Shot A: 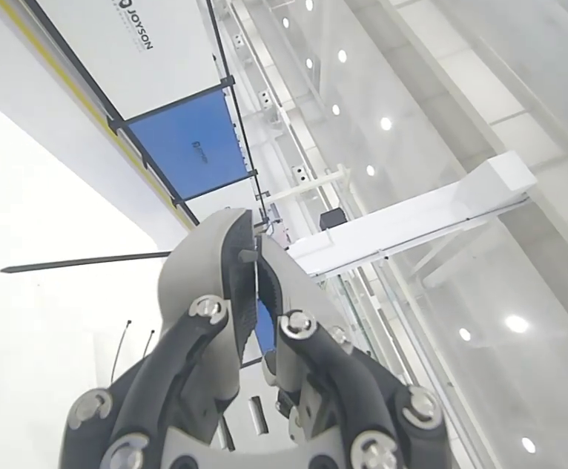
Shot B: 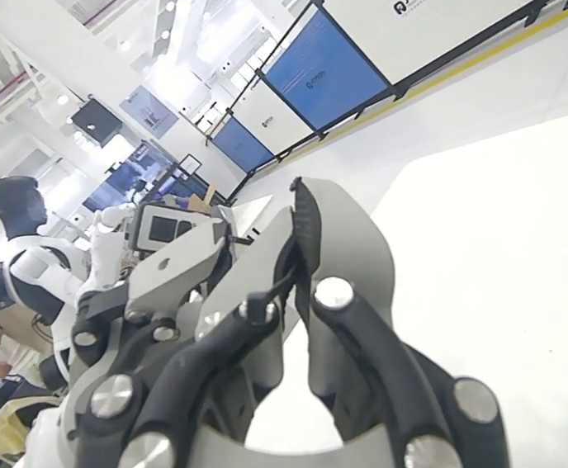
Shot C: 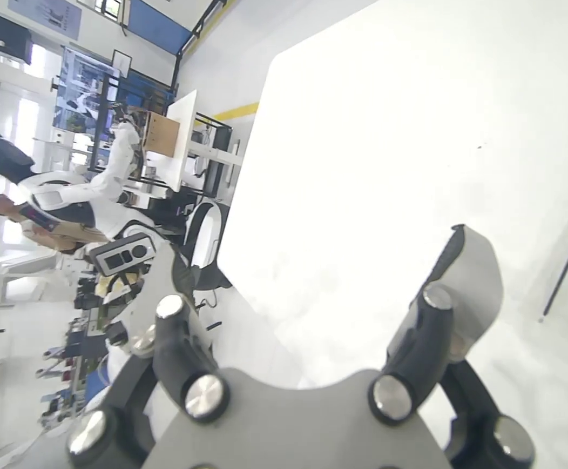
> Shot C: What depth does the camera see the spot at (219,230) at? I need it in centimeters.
177 cm
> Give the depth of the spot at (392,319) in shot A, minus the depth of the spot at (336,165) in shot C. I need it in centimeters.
497 cm
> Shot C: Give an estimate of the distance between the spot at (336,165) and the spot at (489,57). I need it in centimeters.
21 cm
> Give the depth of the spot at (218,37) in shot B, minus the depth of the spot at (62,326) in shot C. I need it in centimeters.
286 cm
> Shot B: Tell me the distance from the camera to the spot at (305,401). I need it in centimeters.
48 cm
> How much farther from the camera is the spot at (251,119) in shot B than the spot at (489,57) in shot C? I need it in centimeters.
440 cm
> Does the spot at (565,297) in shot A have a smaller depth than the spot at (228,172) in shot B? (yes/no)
yes
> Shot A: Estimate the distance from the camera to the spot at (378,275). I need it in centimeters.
532 cm
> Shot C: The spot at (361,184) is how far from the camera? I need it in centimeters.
34 cm
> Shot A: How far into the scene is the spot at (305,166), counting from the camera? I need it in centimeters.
554 cm
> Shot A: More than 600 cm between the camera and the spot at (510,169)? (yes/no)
no
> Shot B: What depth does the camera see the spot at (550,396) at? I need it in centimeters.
27 cm
